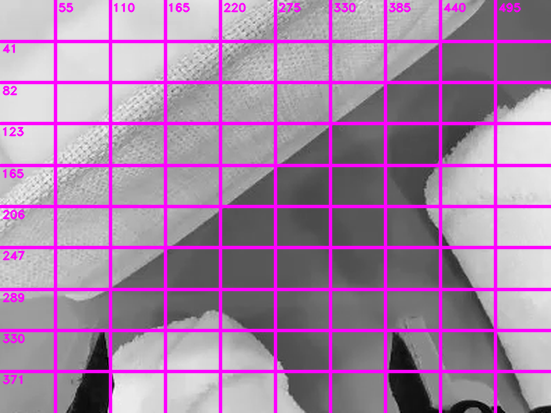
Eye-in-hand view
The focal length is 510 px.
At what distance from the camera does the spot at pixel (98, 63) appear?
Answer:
25.6 centimetres.
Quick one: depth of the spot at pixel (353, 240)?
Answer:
It's about 24.0 centimetres away.
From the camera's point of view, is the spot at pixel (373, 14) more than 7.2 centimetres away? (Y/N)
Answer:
Y.
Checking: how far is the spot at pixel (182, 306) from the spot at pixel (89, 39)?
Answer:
Estimated: 15.4 centimetres.
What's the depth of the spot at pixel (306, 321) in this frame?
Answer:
Roughly 23.8 centimetres.
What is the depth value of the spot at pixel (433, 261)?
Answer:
Approximately 23.7 centimetres.
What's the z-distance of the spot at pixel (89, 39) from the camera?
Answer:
It's about 25.8 centimetres away.
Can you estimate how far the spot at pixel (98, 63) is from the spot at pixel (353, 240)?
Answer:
Around 16.4 centimetres, point to point.
